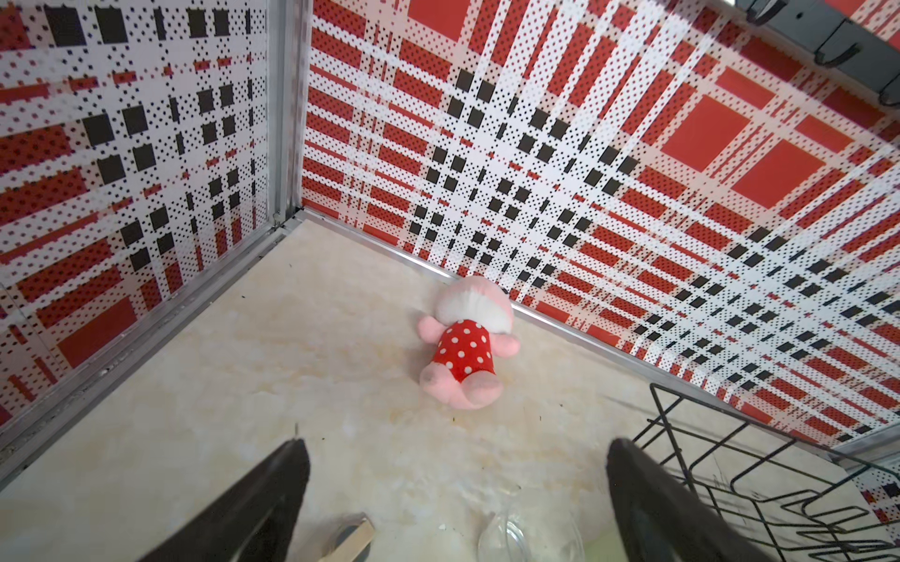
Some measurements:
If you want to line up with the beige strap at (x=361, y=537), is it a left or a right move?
Left!
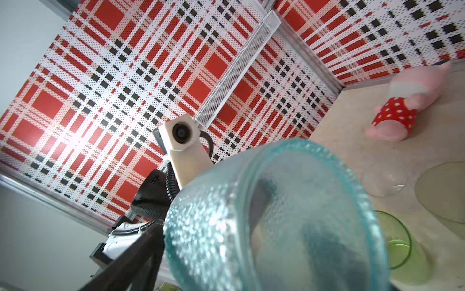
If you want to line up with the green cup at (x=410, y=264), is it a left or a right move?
Right!
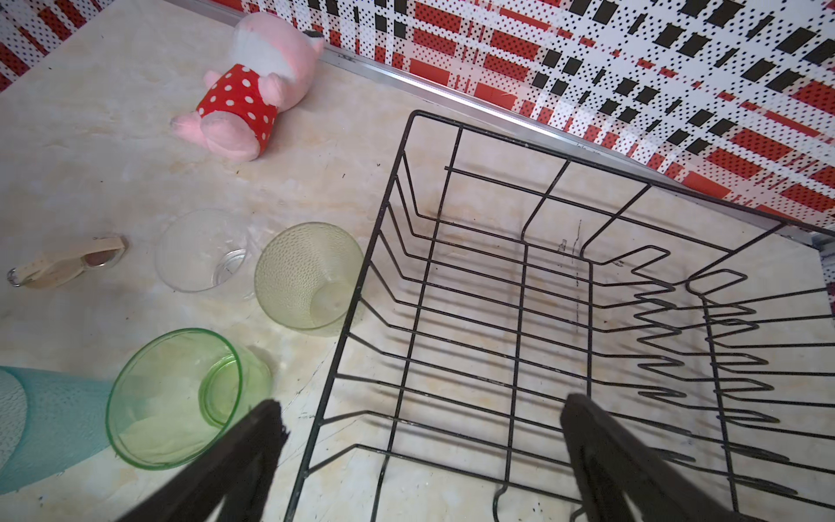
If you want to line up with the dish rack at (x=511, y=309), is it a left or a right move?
Right!
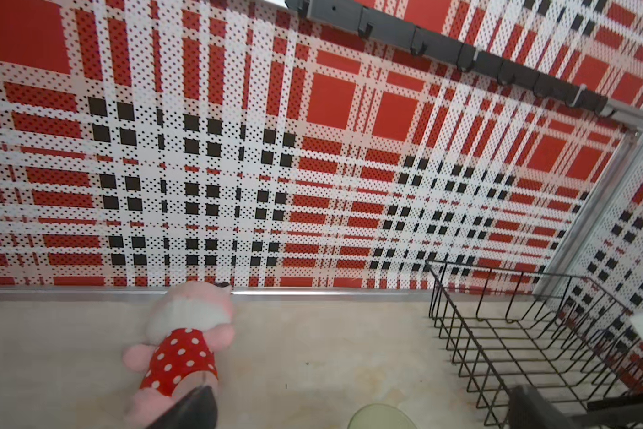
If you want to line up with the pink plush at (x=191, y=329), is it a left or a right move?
Left!
